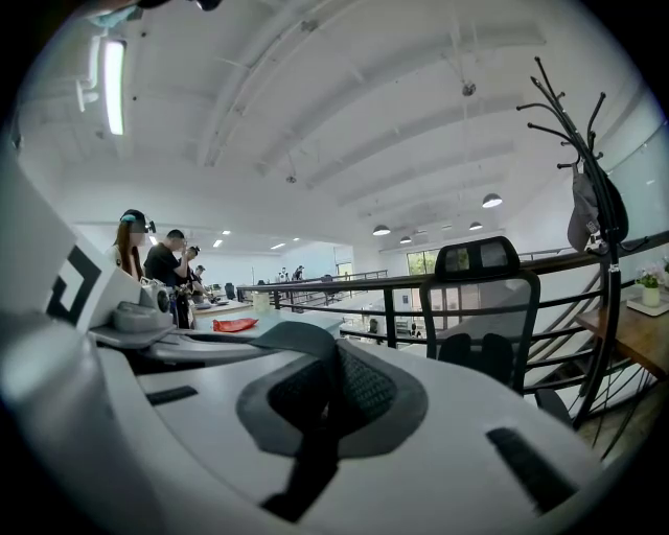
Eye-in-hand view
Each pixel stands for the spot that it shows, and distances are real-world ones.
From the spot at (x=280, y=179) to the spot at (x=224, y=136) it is 197.5 centimeters.
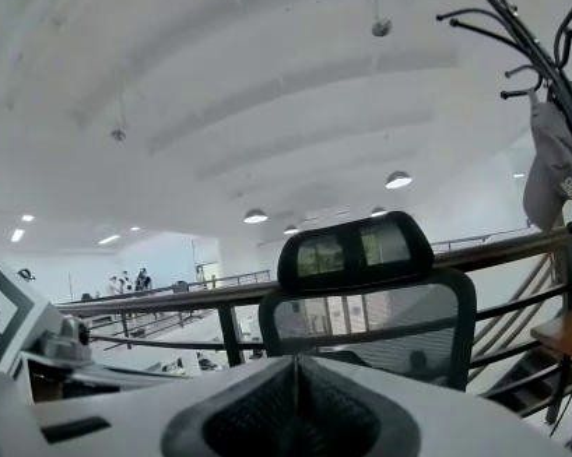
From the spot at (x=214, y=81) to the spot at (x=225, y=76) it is 17.5 centimeters.
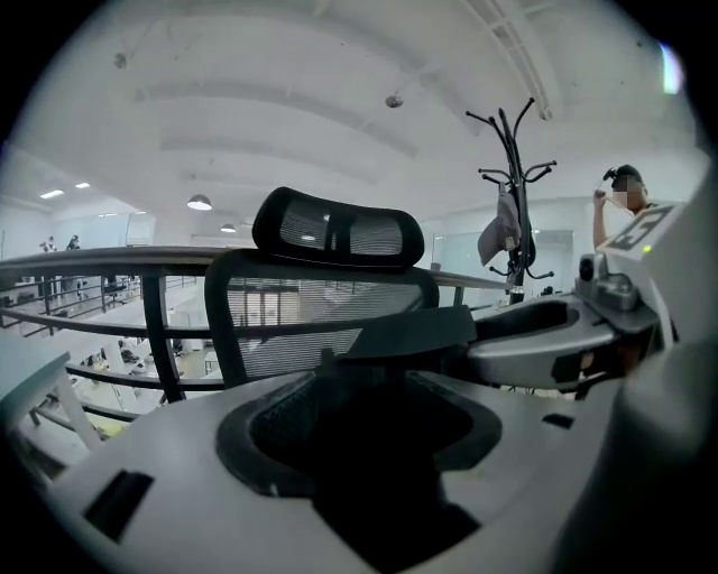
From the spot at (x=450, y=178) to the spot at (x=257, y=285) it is 345.7 centimeters.
